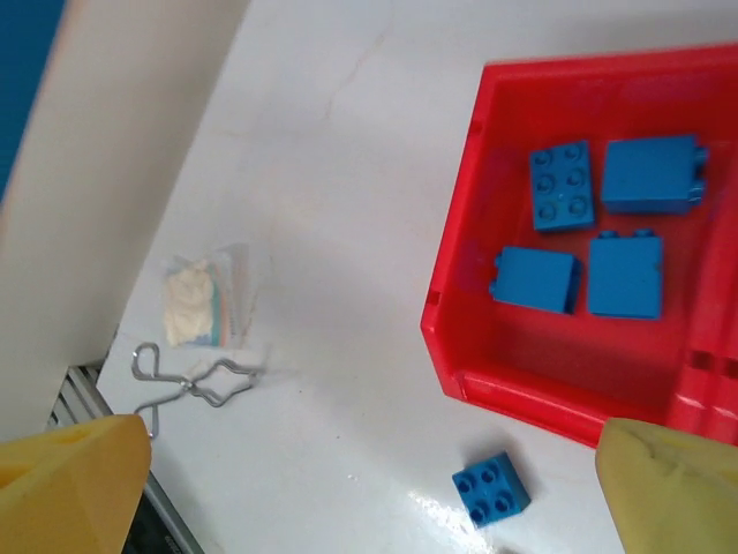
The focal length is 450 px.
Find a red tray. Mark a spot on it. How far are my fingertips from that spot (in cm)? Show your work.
Where the fingertips would meet: at (373, 439), depth ≈ 9.4 cm
Red tray: at (456, 266), depth ≈ 23.3 cm
Forward = object depth - fingertip depth = 23.3 - 9.4 = 13.9 cm
Right of the fingertips ≈ 4.4 cm
Down from the fingertips ≈ -3.9 cm
Straight-line distance = sqrt(forward^2 + right^2 + down^2) = sqrt(13.9^2 + 4.4^2 + (-3.9)^2) = 15.1 cm
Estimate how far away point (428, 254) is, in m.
0.33
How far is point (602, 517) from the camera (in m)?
0.24
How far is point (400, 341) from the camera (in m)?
0.33
